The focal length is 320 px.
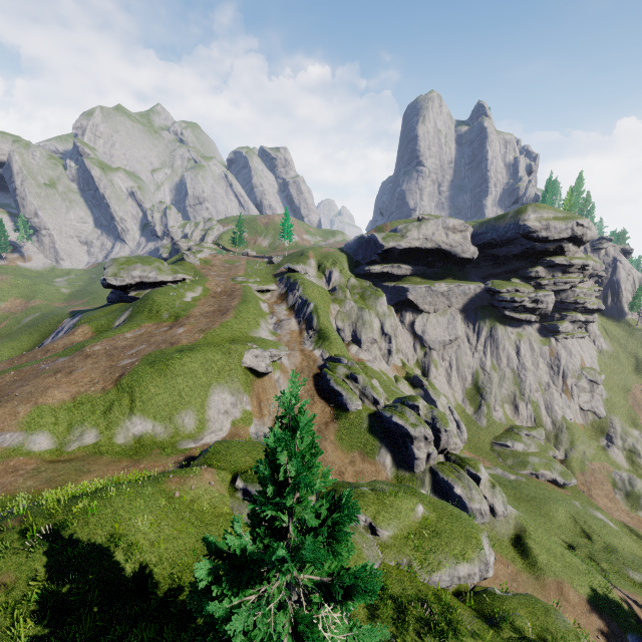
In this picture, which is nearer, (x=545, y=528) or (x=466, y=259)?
(x=545, y=528)

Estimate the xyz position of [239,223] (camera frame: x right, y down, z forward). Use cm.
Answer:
(-1993, -2384, 7825)

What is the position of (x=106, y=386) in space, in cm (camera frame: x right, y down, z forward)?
(-1959, 601, 2936)

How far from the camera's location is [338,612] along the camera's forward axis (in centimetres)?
833

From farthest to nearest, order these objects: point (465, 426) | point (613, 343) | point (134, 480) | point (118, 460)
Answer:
point (613, 343) → point (465, 426) → point (118, 460) → point (134, 480)

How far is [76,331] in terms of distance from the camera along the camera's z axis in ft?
144

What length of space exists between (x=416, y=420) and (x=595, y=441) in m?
50.8

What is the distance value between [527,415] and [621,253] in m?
54.6

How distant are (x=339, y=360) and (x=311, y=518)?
105 feet

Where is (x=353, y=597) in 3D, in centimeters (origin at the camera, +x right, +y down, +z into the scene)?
(75, 636, 738)

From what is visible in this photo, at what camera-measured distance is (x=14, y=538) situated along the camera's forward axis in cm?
1441

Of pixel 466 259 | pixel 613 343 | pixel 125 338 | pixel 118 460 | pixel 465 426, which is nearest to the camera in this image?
pixel 118 460

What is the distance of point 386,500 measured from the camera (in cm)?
1888

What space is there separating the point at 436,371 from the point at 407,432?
33542mm

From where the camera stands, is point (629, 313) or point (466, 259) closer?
point (466, 259)

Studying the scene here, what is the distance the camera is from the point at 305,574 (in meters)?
8.08

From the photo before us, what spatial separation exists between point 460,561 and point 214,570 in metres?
15.6

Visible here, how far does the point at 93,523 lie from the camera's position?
1545 cm

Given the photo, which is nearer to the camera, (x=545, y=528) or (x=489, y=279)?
(x=545, y=528)

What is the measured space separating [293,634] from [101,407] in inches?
1072

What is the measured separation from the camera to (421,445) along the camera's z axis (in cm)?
2989

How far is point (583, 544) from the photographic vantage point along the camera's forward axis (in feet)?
122

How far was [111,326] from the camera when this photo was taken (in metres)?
44.4
